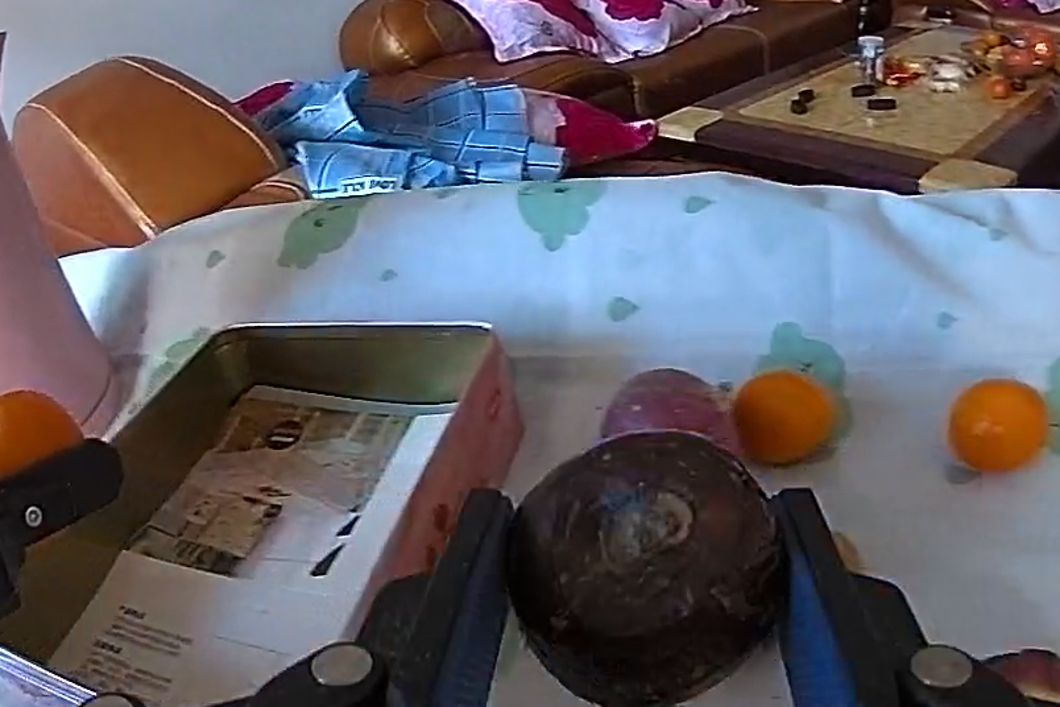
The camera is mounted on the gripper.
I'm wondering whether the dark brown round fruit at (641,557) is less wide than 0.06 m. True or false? True
